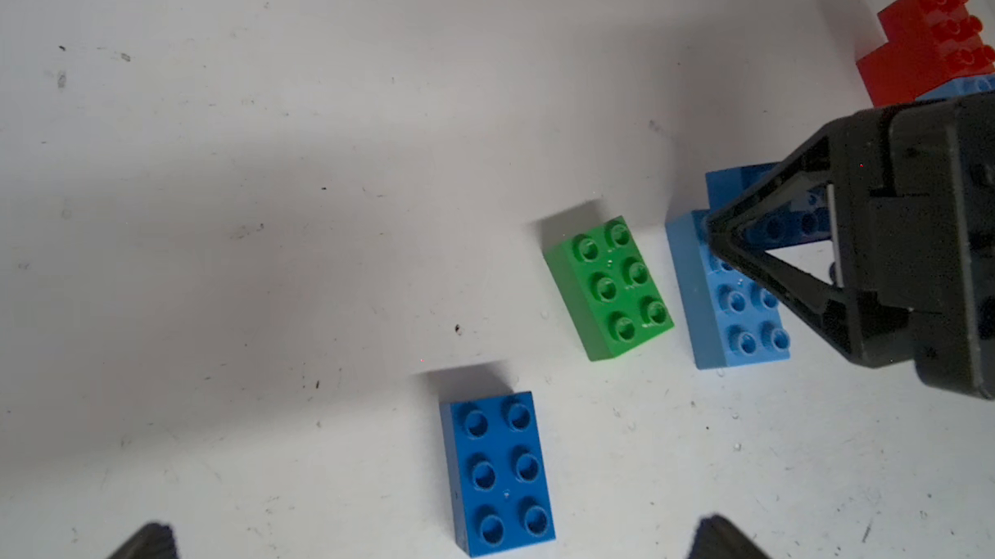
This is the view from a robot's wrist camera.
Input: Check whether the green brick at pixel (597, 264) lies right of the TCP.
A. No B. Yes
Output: B. Yes
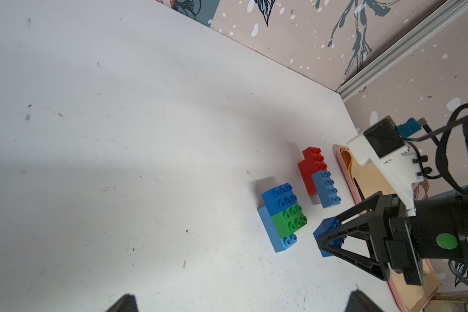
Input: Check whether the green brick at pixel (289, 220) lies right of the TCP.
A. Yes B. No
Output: A. Yes
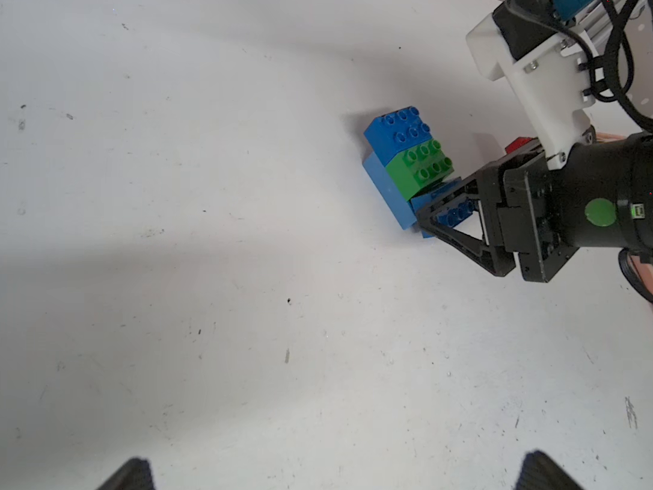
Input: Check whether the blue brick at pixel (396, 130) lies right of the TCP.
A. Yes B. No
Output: A. Yes
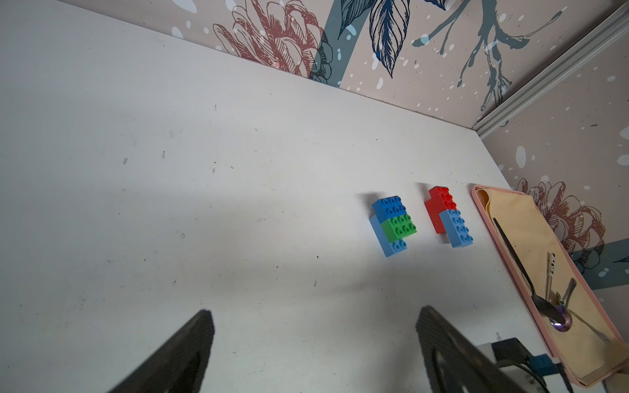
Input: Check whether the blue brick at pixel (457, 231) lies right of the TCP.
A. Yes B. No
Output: A. Yes
